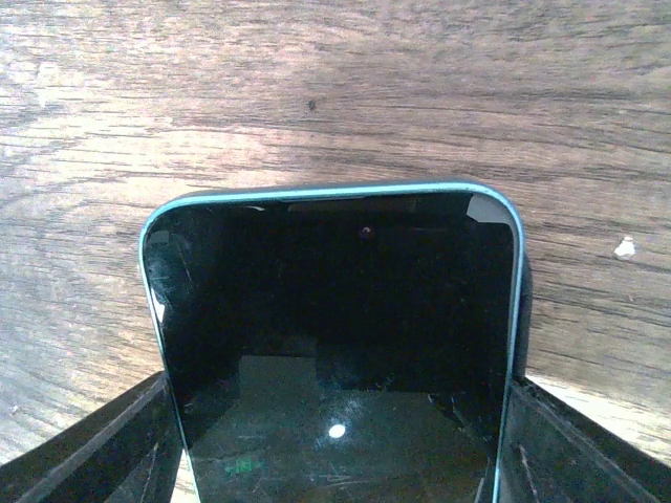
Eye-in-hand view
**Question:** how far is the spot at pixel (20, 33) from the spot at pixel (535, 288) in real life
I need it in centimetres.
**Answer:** 18.1 centimeters

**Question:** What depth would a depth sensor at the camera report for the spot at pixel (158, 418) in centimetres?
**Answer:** 8.1 centimeters

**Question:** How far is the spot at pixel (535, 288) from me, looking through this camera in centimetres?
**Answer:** 10.3 centimeters

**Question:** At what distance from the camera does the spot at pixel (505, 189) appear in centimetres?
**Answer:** 10.1 centimeters

